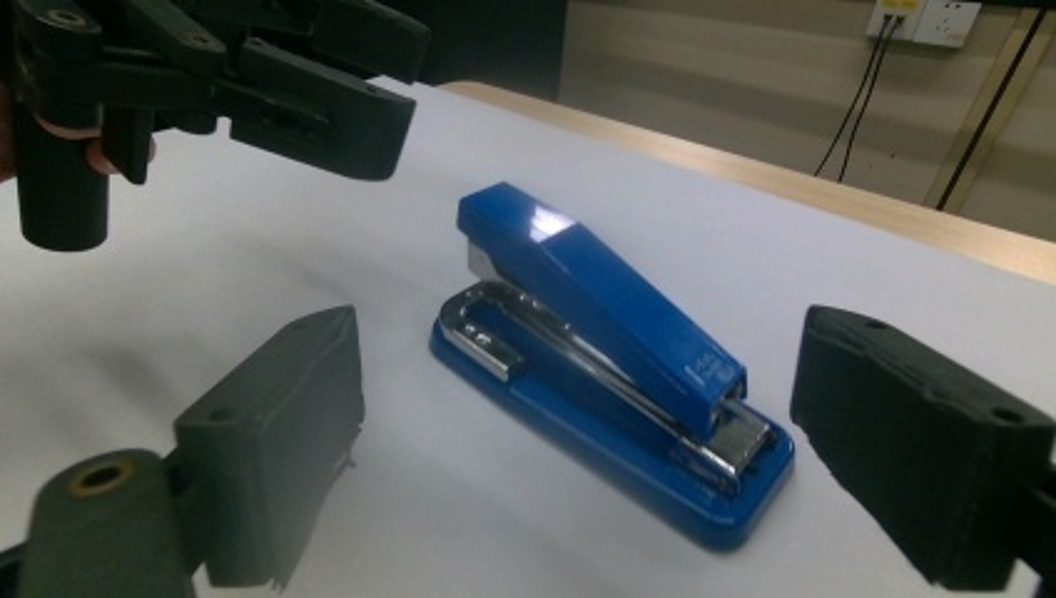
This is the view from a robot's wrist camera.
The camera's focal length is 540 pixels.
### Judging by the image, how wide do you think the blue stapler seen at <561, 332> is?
2.3 inches

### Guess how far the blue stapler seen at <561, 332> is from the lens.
7.2 inches

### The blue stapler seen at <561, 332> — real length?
5.0 inches

